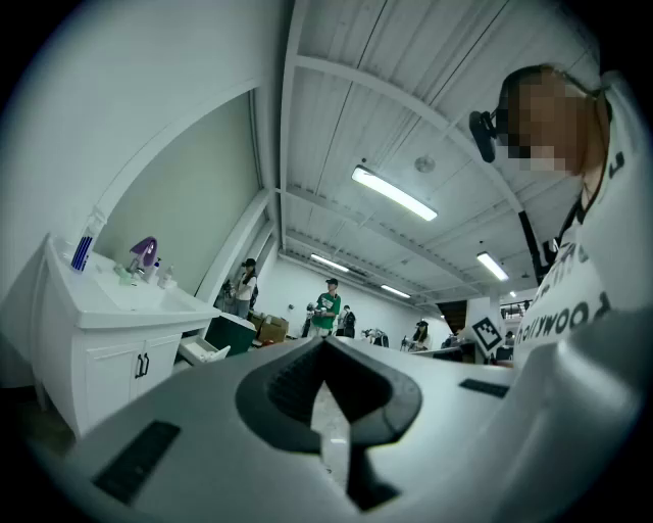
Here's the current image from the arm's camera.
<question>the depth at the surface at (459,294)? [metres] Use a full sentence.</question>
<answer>From the lens, the surface at (459,294) is about 3.675 metres away.</answer>
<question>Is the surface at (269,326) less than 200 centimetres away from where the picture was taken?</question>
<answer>No.</answer>
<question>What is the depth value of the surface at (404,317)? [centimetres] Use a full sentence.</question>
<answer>In camera coordinates, the surface at (404,317) has a depth of 461.1 centimetres.</answer>
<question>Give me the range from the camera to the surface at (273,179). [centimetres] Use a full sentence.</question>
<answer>From the lens, the surface at (273,179) is about 216.8 centimetres away.</answer>
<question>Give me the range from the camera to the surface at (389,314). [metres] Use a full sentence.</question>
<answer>The distance between the lens and the surface at (389,314) is 4.587 metres.</answer>
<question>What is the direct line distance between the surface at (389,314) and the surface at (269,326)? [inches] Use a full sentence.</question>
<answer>The 3D distance between the surface at (389,314) and the surface at (269,326) comes to 140.9 inches.</answer>
